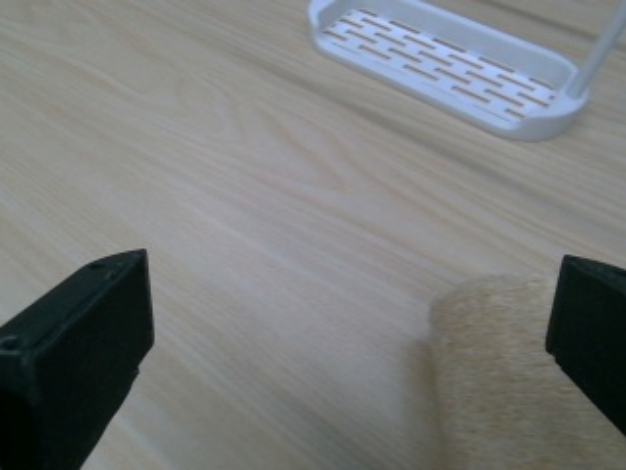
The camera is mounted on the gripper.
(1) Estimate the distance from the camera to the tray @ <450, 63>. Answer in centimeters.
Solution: The camera is separated from the tray @ <450, 63> by 25.3 centimetres.
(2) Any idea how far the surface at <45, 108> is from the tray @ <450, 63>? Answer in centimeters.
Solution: A straight line from the surface at <45, 108> to the tray @ <450, 63> would be 23.1 centimetres long.
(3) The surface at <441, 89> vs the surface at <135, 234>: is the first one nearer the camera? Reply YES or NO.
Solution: NO
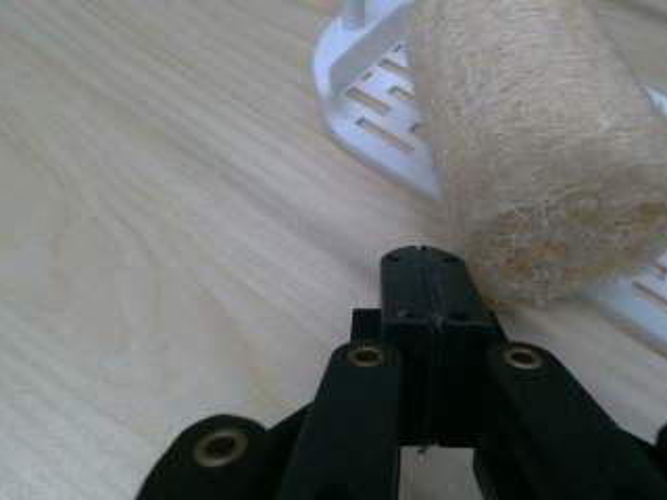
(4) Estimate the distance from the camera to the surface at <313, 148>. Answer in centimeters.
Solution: The camera is separated from the surface at <313, 148> by 14.7 centimetres.
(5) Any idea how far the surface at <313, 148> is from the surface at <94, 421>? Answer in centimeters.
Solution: A straight line from the surface at <313, 148> to the surface at <94, 421> would be 9.6 centimetres long.
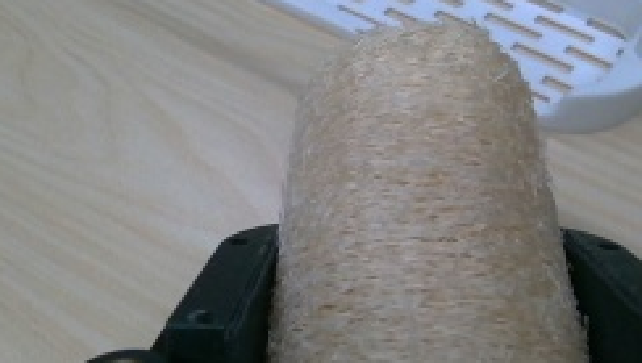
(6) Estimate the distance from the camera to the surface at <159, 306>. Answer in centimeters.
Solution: The camera is separated from the surface at <159, 306> by 15.4 centimetres.
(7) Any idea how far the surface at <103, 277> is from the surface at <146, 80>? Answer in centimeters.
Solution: A straight line from the surface at <103, 277> to the surface at <146, 80> would be 7.6 centimetres long.
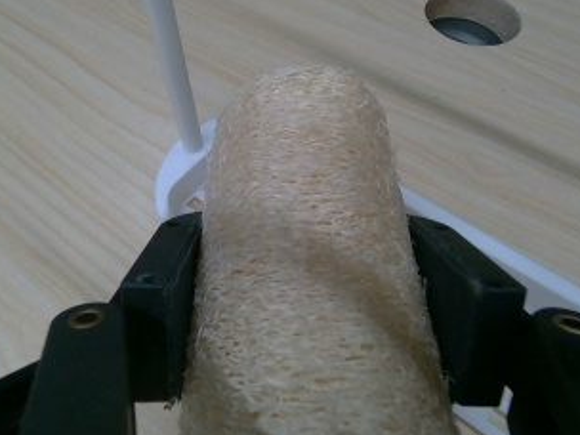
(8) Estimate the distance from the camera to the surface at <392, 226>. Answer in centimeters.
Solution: The camera is separated from the surface at <392, 226> by 8.4 centimetres.
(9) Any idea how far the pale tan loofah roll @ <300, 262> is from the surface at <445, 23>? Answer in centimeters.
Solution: A straight line from the pale tan loofah roll @ <300, 262> to the surface at <445, 23> would be 22.3 centimetres long.
